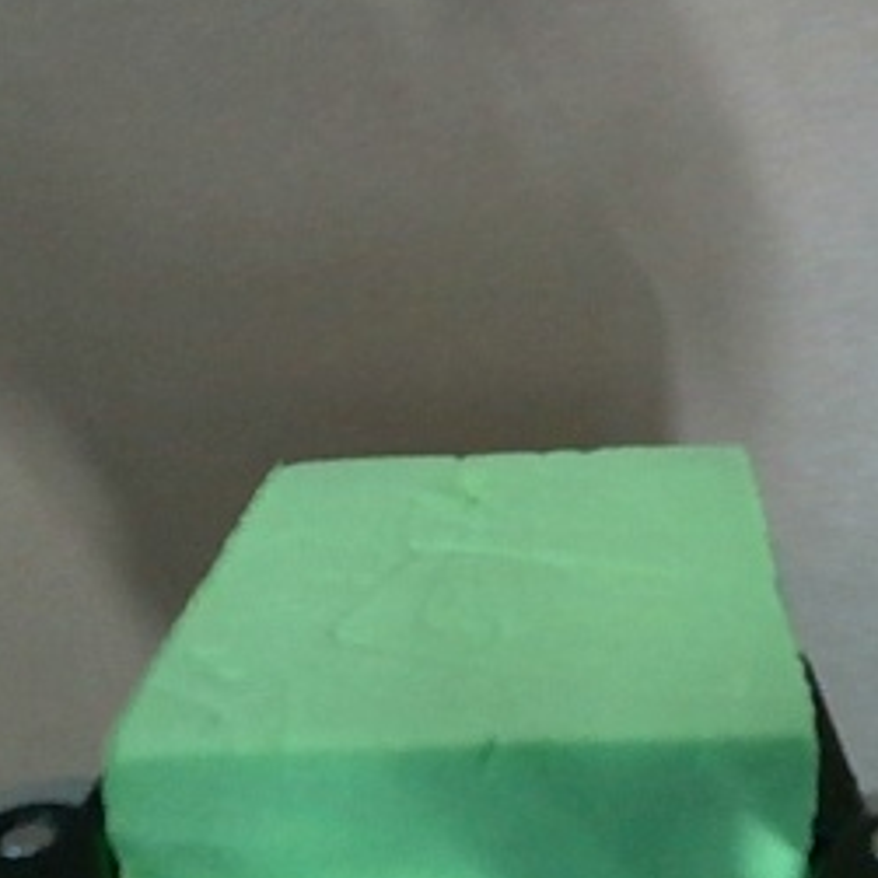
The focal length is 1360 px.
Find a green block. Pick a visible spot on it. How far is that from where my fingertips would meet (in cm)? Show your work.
Where the fingertips would meet: pixel (502, 758), depth ≈ 16.4 cm
Green block: pixel (463, 774), depth ≈ 10.9 cm
Forward = object depth - fingertip depth = 10.9 - 16.4 = -5.5 cm
Right of the fingertips ≈ 0.0 cm
Down from the fingertips ≈ -2.0 cm
Straight-line distance = sqrt(forward^2 + right^2 + down^2) = sqrt((-5.5)^2 + 0.0^2 + (-2.0)^2) = 5.9 cm
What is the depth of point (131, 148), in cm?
17.6
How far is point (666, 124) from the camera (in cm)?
17.6
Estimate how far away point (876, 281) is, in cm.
18.1
